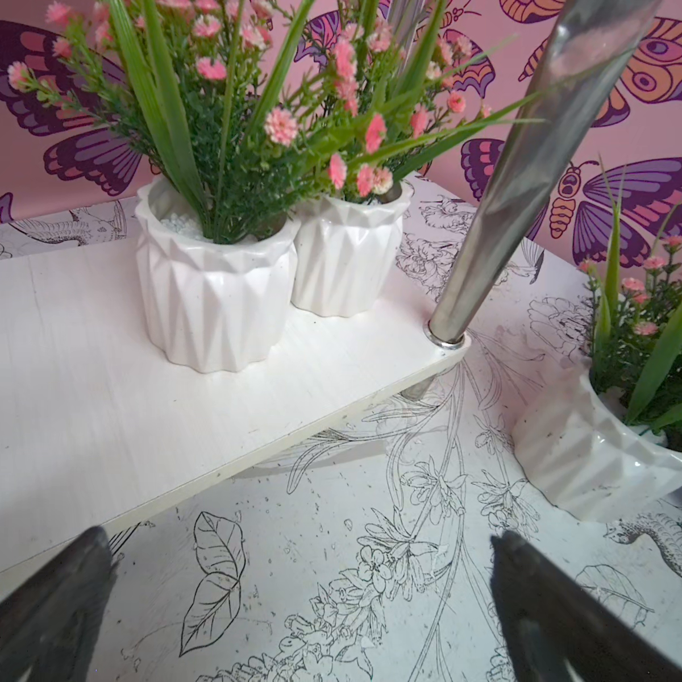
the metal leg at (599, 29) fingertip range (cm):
22.6
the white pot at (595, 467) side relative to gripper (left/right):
right
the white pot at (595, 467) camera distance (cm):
24.6
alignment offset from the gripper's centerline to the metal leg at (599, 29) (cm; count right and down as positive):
12.8, -12.3
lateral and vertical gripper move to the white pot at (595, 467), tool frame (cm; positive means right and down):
18.8, 9.5
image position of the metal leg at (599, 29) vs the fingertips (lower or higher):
higher
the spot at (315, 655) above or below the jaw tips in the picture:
below
